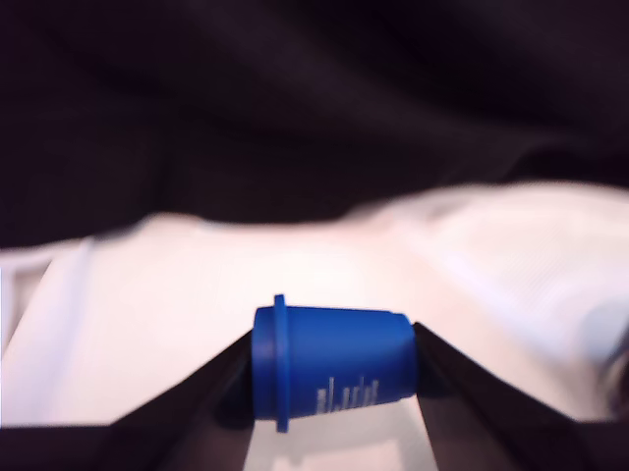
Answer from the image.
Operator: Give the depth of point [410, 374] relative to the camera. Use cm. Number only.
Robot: 11.5
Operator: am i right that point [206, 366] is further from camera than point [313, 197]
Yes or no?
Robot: no
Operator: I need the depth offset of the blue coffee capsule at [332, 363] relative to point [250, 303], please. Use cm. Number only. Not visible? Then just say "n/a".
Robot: -9.1
